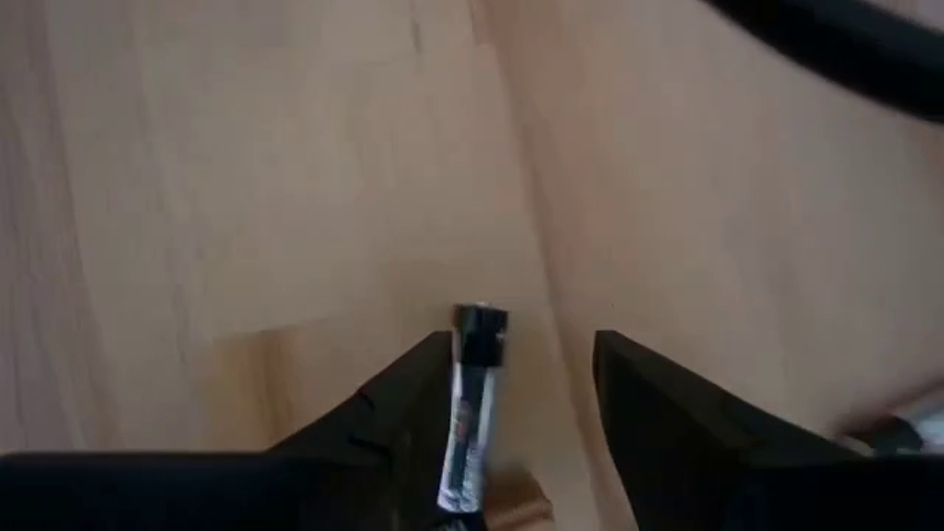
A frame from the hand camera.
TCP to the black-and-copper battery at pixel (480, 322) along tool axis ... 0.8 centimetres
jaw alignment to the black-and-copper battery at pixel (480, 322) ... 0.9 centimetres to the left; 0.4 centimetres up
